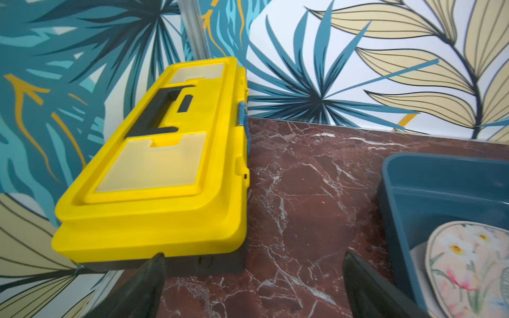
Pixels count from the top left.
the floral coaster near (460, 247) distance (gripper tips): 309 millimetres
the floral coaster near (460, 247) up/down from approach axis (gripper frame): down 116 millimetres
